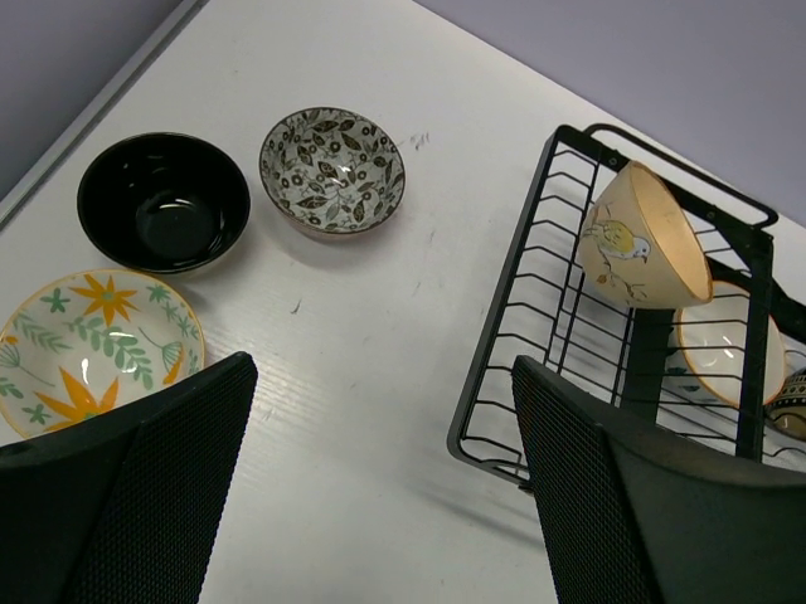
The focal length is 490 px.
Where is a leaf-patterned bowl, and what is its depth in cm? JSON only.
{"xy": [331, 169], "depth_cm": 44.4}
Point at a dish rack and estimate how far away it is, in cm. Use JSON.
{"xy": [611, 349], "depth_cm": 47.4}
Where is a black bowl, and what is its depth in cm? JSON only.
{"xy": [164, 198], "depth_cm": 38.7}
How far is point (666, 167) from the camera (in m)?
0.579
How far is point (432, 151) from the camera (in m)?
0.494
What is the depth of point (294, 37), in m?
0.495
